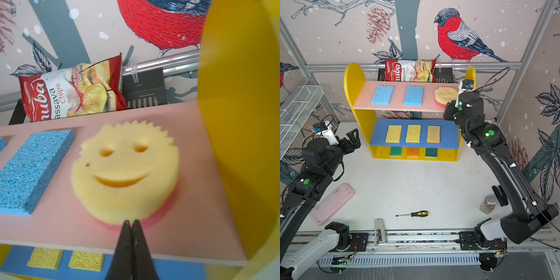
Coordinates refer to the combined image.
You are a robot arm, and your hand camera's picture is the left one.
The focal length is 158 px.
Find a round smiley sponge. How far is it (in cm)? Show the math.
Pixel: (124, 169)
Edge pixels: (71, 181), (179, 164)
Size in pixels = sqrt((179 - 71)^2 + (181 - 164)^2) = 109 px
Actual size ≈ 9.5 cm
Distance from the camera = focal length * actual size / size in pixels = 158 * 9.5 / 109 = 13.8 cm
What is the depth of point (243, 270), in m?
0.119
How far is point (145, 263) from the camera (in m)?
0.063
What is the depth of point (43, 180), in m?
0.188
